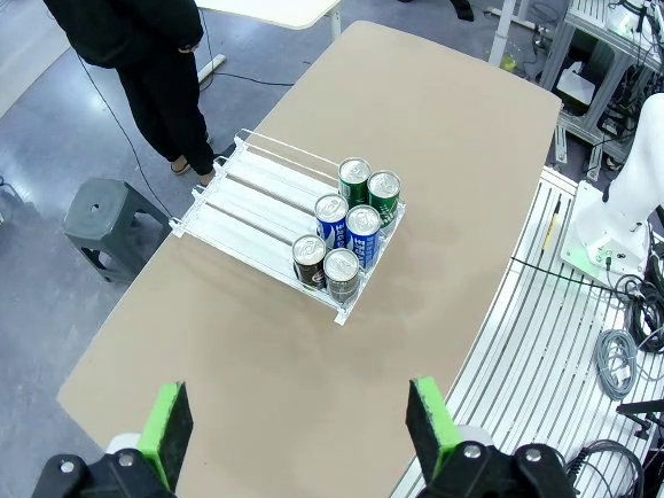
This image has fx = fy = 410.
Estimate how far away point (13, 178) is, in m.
2.184
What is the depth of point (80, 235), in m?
1.393
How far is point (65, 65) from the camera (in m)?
2.605
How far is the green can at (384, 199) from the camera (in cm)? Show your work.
Actual size ≈ 4.6 cm
Opposite edges: (368, 199), (398, 199)
Size in pixels = 398 − 368 = 30 px
Distance from the camera = focal length × actual size / size in pixels = 410 × 4.6 / 30 = 62.9 cm
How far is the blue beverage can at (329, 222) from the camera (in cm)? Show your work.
Actual size ≈ 4.3 cm
Opposite edges: (317, 222), (345, 222)
Size in pixels = 345 − 317 = 28 px
Distance from the camera = focal length × actual size / size in pixels = 410 × 4.3 / 28 = 63.0 cm
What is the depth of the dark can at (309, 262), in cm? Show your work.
Actual size ≈ 4.2 cm
Opposite edges: (294, 262), (322, 262)
Size in pixels = 322 − 294 = 28 px
Distance from the camera = focal length × actual size / size in pixels = 410 × 4.2 / 28 = 61.5 cm
